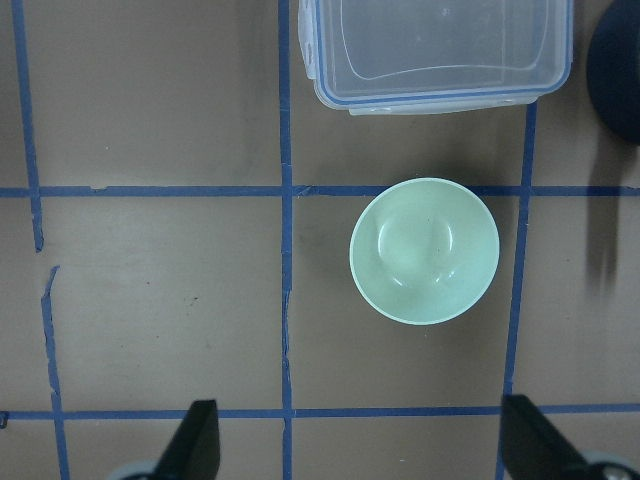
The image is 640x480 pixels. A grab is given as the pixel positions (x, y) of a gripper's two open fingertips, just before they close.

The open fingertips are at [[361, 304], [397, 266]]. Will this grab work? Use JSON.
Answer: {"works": true}

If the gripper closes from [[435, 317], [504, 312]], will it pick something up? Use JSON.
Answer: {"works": false, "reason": "finger_hits_object"}

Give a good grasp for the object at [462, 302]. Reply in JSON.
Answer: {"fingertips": [[429, 261], [456, 325]]}

